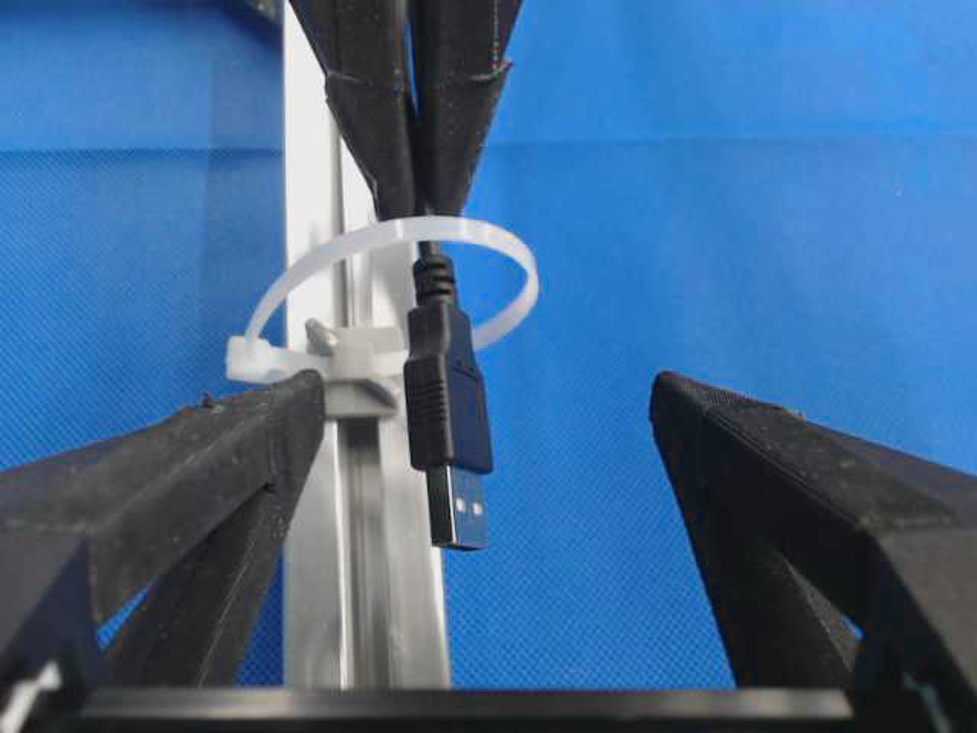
The plug seen at (449, 435) is how far from the camera (cm)? A rough figure will do. Leave out the unit.
Answer: 15
Please, the length of the plug seen at (449, 435) (cm)? A rough figure will do. Leave out the unit.
Answer: 5
